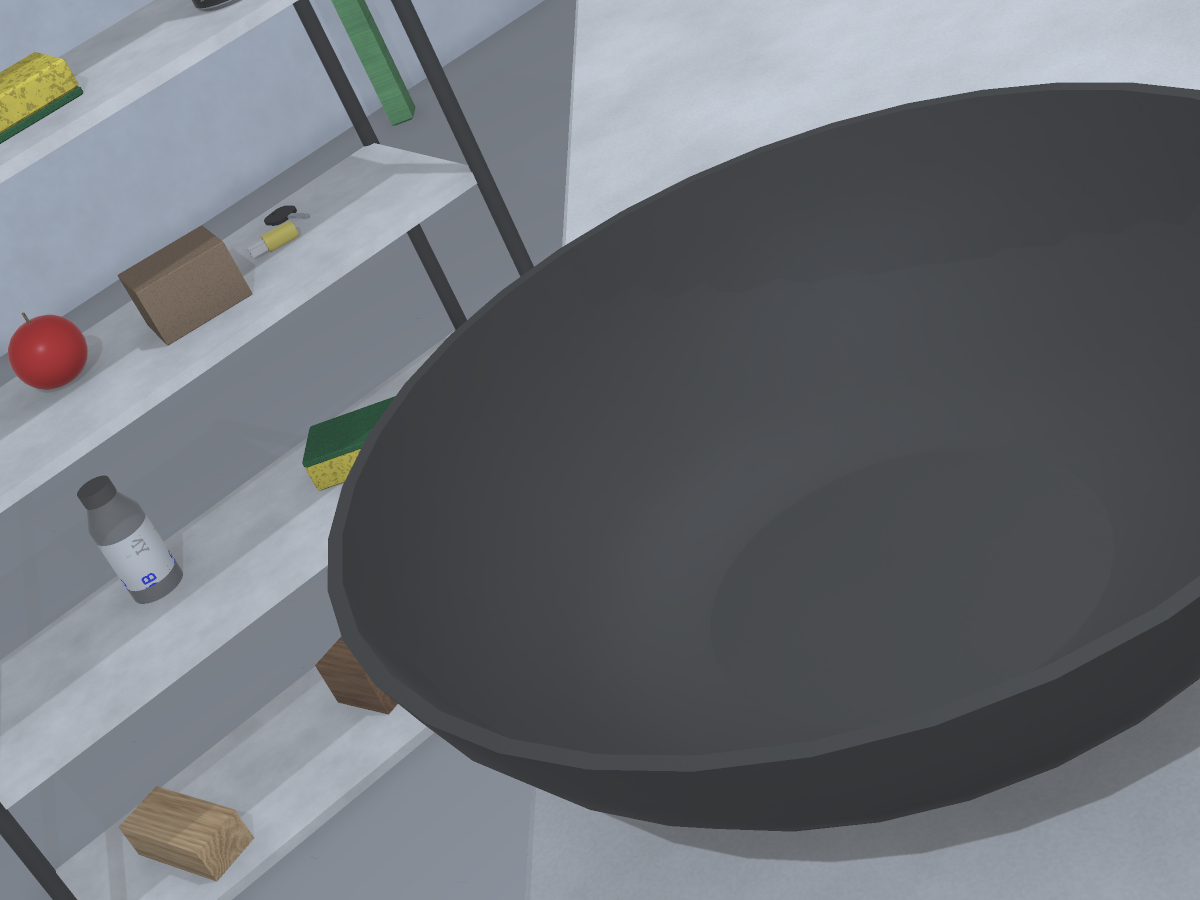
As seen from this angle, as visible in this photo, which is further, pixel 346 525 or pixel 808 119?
pixel 808 119

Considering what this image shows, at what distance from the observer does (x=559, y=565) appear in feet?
1.21

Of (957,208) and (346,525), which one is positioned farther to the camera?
(957,208)

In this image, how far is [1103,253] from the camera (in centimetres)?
36.9

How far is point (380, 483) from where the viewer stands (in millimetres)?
354

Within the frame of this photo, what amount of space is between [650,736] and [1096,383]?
0.388 feet

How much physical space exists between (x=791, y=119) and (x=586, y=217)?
6.9cm

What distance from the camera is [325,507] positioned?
1.57m

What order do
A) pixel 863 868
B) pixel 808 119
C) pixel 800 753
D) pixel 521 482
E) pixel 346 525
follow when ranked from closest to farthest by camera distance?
1. pixel 800 753
2. pixel 863 868
3. pixel 346 525
4. pixel 521 482
5. pixel 808 119

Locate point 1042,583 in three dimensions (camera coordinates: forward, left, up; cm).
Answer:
(33.0, -8.1, -2.5)

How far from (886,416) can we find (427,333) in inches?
75.99

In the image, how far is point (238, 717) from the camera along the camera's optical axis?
1.76 m

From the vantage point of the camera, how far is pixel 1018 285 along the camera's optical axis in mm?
382

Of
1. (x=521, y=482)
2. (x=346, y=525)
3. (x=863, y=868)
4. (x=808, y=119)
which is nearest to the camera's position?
(x=863, y=868)

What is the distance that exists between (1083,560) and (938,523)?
3.4cm

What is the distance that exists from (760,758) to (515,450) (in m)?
0.15

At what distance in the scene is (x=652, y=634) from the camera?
1.175 ft

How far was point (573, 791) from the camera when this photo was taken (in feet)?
0.88

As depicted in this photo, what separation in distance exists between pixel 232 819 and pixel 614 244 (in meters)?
1.26

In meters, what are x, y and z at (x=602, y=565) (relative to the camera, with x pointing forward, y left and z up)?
(0.372, -0.001, -0.024)

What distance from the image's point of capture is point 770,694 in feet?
1.09

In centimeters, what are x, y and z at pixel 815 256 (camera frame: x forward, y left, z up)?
(40.2, -4.8, 4.3)
